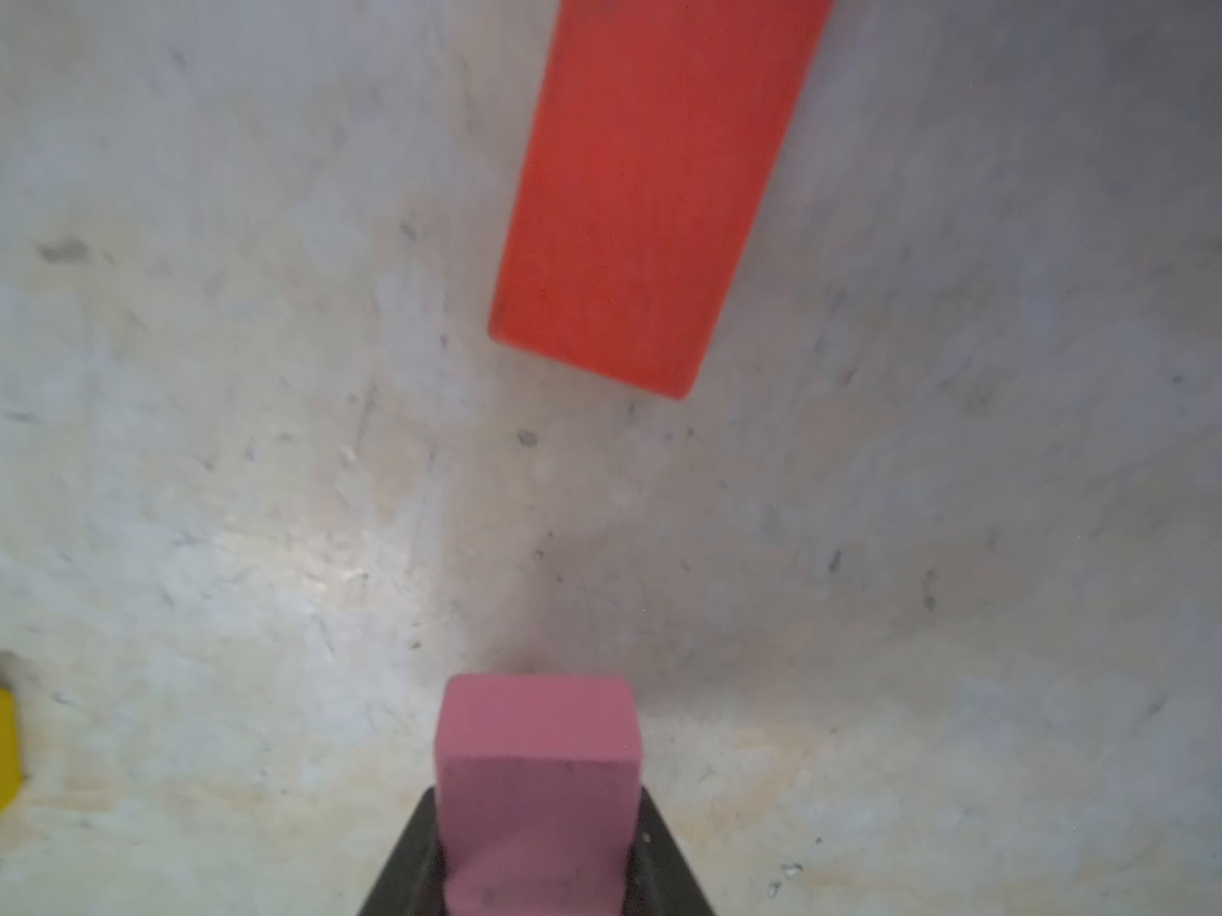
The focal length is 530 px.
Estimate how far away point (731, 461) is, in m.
0.089
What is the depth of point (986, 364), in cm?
8.2
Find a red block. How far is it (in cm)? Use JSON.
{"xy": [670, 83], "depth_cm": 5.9}
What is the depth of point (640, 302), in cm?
6.7
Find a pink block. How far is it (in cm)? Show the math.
Location: (540, 738)
Endpoints: (437, 805), (637, 805)
Apparent size = 637 - 437 = 200 px
Real size ≈ 2.7 cm
Depth = focal length * real size / apparent size = 530 * 2.7 / 200 = 7.2 cm
